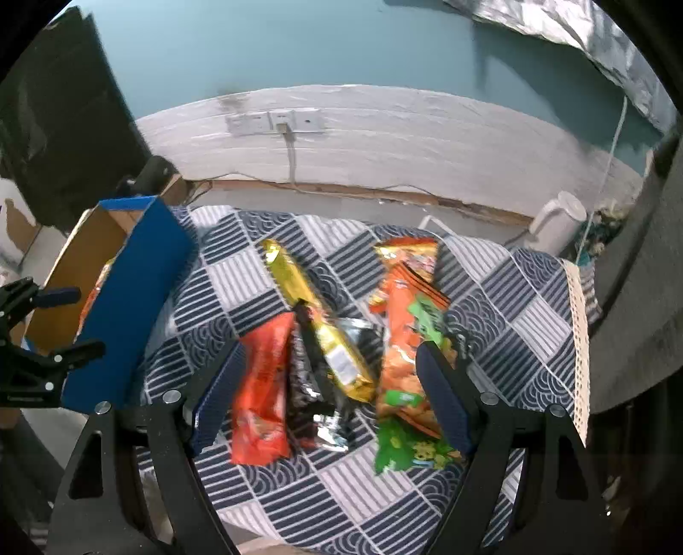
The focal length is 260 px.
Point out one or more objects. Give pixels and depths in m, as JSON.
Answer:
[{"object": "orange chips bag", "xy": [401, 341], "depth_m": 0.216}, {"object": "black packet", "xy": [307, 384], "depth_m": 0.213}, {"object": "white jug", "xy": [555, 226], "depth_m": 0.566}, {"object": "green packet", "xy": [406, 448], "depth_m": 0.192}, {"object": "gold packet", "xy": [316, 324], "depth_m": 0.248}, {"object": "red packet", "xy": [260, 384], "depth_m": 0.217}]

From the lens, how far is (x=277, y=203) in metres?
0.95

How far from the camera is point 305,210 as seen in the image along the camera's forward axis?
3.012 ft

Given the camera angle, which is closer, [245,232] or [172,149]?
[245,232]

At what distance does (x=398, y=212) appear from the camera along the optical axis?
866 millimetres

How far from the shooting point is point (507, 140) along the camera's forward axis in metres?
0.56

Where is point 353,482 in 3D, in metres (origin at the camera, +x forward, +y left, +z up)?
(0.210, -0.024, -0.211)

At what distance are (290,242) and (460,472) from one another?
0.36m

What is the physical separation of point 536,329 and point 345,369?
0.863 feet

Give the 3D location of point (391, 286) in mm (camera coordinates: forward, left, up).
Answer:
(269, -63, -10)

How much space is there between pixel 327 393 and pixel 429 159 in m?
0.76

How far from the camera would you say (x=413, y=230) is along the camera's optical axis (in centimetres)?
34.4

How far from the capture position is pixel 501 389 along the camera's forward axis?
0.802ft

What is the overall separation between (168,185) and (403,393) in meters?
1.20

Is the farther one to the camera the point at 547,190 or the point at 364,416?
the point at 547,190

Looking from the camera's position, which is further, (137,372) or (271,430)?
(137,372)

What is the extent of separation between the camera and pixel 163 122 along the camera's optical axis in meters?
0.77

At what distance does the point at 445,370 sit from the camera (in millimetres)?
90
